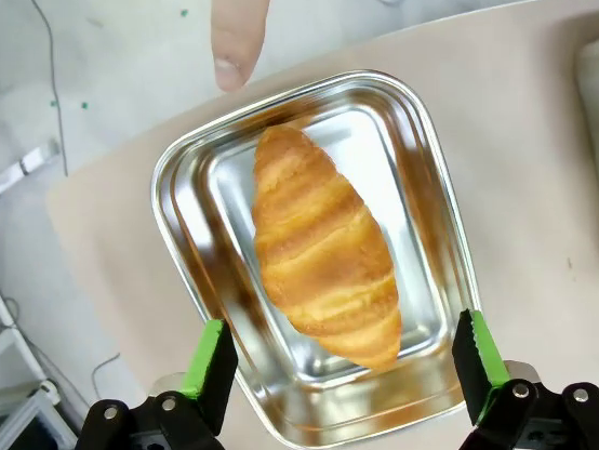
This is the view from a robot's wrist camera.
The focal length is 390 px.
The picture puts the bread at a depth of 0.181 meters.
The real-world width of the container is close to 0.130 meters.
